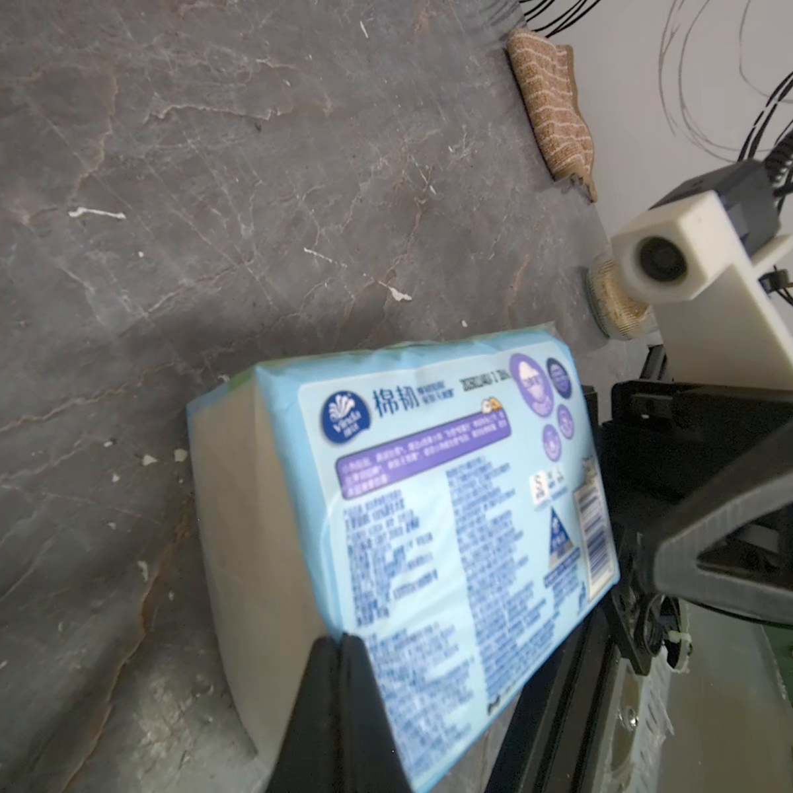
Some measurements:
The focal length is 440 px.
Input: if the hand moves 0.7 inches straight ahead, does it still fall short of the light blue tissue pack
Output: yep
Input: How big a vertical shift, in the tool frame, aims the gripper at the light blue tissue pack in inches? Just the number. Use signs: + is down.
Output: -1.1
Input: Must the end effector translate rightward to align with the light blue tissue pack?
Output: yep
